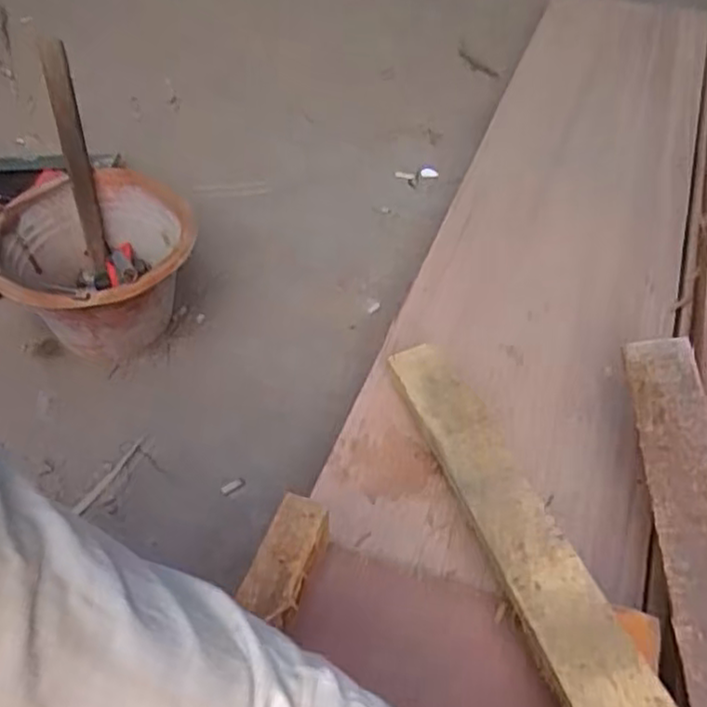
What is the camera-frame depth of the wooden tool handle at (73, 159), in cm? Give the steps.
Opposite edges: (49, 38), (102, 278)
Physical size across the line of sight ≈ 32.5 cm
Apparent size = √((102 - 49)² + (278 - 38)²) = 246 px
Focal length ≈ 720 px
Depth = focal length · physical size / apparent size = 720 · 32.5 / 246 = 95.1 cm
